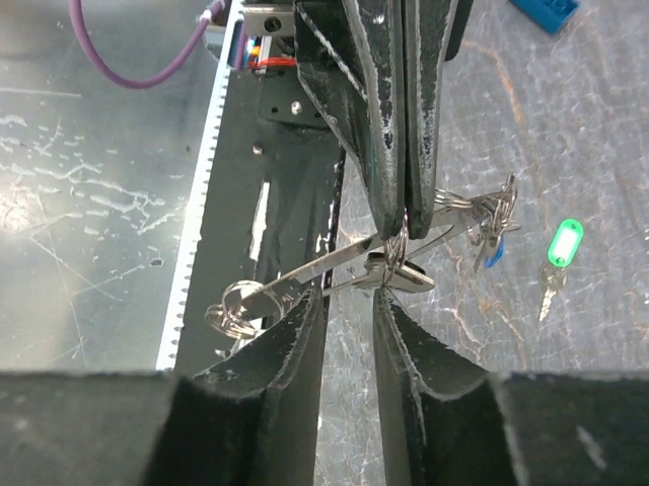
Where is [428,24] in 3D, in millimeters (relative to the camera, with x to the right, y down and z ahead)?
(25, -53, 105)

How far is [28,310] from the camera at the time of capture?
0.374m

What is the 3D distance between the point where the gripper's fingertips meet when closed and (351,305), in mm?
231

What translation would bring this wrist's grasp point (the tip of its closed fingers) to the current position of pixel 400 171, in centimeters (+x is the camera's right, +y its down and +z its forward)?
(1.1, -3.5, -4.1)

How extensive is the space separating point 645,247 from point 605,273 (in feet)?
0.161

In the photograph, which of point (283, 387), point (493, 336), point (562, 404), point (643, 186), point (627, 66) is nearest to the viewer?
point (562, 404)

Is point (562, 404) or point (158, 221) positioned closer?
point (562, 404)

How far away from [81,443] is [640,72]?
1.840 feet

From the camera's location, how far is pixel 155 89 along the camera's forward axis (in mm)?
421

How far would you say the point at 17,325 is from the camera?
371 millimetres

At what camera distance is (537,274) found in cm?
38.2

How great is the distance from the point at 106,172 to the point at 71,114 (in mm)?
68

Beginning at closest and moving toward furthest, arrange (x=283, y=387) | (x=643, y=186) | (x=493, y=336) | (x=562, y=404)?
1. (x=562, y=404)
2. (x=283, y=387)
3. (x=493, y=336)
4. (x=643, y=186)

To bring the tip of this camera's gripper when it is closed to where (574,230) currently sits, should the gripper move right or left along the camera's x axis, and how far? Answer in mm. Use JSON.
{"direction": "right", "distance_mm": 222}

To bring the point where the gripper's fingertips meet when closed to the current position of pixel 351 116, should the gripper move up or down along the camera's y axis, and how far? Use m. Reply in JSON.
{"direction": "up", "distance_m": 0.056}

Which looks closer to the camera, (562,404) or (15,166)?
(562,404)

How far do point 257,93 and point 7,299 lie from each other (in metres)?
0.276

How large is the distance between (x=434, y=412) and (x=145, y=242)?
37.9 cm

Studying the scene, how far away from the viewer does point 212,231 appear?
389mm

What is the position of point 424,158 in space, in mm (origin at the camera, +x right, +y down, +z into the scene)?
(25, -21, 109)

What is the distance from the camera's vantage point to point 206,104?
41.8cm

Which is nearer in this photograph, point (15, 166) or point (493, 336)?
point (493, 336)

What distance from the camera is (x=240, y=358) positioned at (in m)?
0.087

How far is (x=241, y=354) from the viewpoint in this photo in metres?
0.089

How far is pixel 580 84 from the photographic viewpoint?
1.400ft

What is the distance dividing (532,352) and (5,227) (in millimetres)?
465

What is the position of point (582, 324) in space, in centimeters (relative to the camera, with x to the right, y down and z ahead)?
(22.8, 7.2, 37.1)
